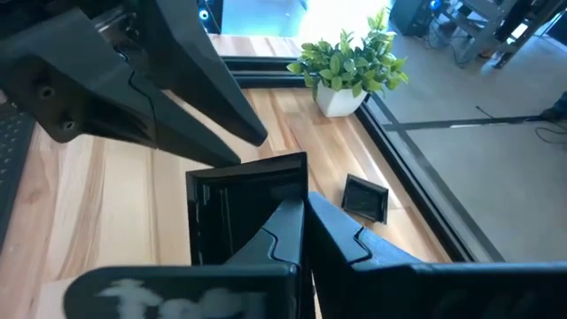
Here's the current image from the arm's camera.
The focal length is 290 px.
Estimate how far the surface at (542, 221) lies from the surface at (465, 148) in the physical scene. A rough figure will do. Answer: 60 centimetres
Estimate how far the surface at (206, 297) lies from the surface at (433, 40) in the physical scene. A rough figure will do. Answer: 378 centimetres
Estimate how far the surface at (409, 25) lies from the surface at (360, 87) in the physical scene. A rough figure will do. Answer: 314 centimetres
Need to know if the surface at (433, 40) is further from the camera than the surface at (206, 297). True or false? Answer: true
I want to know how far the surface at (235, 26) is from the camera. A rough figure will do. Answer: 245 centimetres
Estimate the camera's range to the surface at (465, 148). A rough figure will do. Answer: 200 centimetres
